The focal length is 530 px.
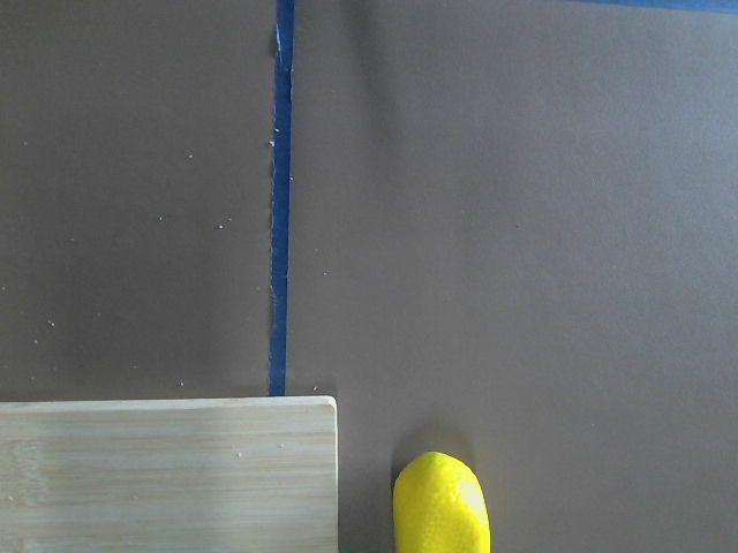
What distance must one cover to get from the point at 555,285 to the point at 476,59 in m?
0.142

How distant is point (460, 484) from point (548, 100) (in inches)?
8.91

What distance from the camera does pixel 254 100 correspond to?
30.3 cm

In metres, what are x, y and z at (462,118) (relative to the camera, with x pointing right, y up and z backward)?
(0.055, 0.092, -0.312)

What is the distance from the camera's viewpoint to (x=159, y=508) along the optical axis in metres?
0.304

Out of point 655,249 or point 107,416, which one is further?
point 655,249

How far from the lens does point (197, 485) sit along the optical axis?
12.00 inches

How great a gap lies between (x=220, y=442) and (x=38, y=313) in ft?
0.420

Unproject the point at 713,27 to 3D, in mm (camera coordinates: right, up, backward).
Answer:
(207, 149, -319)

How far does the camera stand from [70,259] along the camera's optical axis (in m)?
0.303

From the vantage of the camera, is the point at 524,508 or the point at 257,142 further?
the point at 524,508

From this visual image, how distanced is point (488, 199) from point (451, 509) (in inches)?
6.91

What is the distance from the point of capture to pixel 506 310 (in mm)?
323

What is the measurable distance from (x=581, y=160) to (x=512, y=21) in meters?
0.091

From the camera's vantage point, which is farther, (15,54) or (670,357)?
(670,357)

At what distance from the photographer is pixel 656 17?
316mm

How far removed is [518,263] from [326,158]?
0.130m

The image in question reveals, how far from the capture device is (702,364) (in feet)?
1.099

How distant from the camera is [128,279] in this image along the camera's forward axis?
1.005 feet

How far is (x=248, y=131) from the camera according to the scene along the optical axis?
304 millimetres

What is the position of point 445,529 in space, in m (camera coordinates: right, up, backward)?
(0.041, -0.135, -0.282)
